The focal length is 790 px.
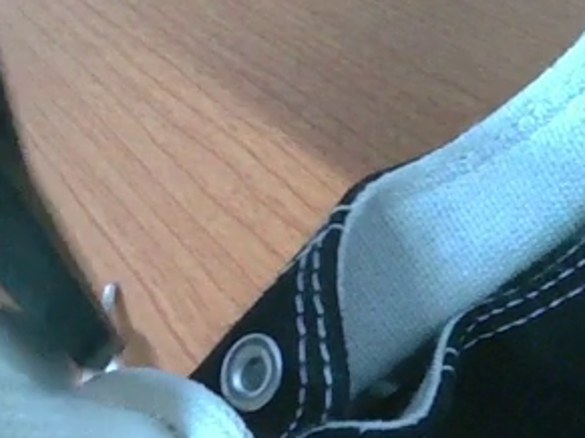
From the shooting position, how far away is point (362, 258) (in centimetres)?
10.4

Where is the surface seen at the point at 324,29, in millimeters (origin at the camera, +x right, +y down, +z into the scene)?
(8, -47, 201)

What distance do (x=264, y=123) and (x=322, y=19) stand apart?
31 mm

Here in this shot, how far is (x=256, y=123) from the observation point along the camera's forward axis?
0.200m

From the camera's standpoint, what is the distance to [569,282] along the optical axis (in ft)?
0.349

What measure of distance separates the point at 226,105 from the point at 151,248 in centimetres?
4.2

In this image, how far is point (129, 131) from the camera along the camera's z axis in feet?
0.735

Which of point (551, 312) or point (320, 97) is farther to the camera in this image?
point (320, 97)

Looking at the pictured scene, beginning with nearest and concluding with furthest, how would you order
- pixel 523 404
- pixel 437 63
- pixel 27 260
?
1. pixel 27 260
2. pixel 523 404
3. pixel 437 63

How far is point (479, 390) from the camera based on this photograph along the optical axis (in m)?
0.109

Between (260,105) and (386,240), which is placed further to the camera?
(260,105)

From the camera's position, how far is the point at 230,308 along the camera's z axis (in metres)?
0.181

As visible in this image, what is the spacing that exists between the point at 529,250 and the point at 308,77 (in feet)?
0.333

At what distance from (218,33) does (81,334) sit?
147mm

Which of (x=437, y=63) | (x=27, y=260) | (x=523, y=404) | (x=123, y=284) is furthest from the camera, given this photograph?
(x=123, y=284)

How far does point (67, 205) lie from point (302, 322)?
144 millimetres

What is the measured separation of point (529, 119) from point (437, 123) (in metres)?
0.070

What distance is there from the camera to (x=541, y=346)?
107 mm

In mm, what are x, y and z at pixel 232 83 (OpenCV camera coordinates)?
(-16, -36, 210)

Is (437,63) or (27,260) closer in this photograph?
(27,260)

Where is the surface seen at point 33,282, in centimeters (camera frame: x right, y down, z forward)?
(-2.9, 0.7, 8.5)

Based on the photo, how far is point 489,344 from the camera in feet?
0.361

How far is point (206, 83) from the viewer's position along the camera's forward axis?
21.5cm
